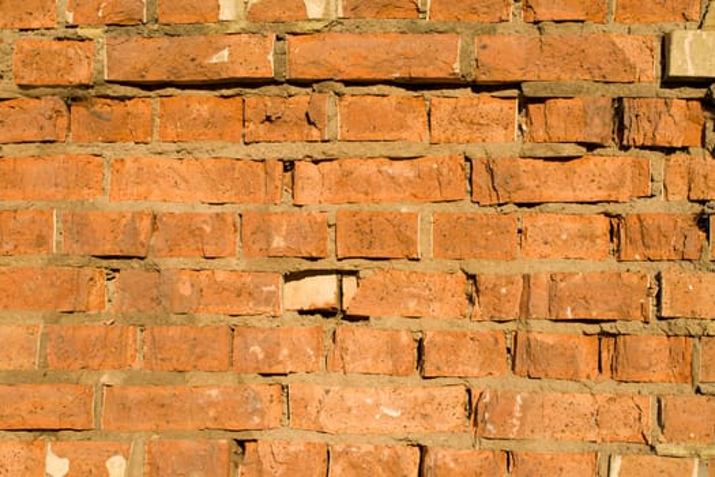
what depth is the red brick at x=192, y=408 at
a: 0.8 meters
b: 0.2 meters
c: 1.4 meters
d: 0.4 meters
c: 1.4 meters
